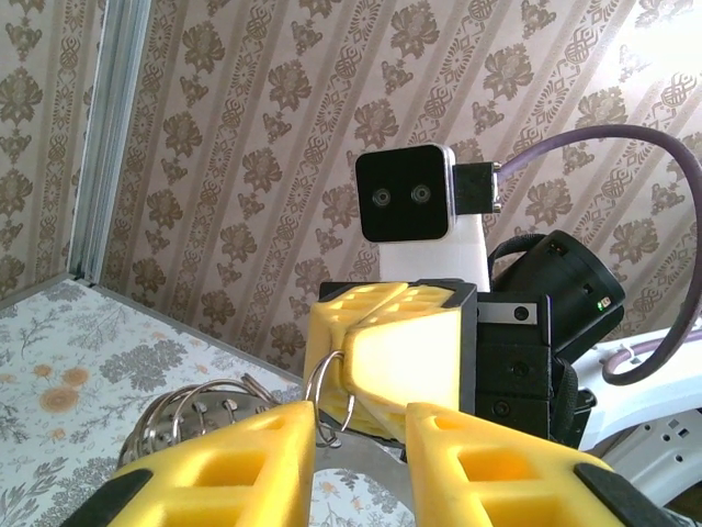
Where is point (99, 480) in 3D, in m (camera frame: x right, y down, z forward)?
(-0.278, 0.235, 0.461)

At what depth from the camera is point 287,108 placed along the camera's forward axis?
0.646m

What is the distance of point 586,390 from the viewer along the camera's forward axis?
0.284 m

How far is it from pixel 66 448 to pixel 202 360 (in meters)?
0.226

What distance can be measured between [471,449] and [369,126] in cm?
61.3

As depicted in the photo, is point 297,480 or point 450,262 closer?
point 297,480

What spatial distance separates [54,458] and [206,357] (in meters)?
0.253

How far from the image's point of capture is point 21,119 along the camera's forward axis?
0.554 metres

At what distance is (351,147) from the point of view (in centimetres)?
65.1

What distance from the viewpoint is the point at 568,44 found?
56.2 centimetres

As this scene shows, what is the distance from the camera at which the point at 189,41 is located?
63.5 centimetres

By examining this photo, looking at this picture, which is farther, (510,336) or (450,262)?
(450,262)

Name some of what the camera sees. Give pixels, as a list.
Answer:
- keyring [313, 383]

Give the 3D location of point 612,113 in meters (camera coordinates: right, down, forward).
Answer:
(0.355, -0.207, 0.582)

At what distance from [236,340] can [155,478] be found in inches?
30.58

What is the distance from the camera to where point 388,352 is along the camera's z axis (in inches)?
4.46

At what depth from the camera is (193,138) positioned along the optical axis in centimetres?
68.6
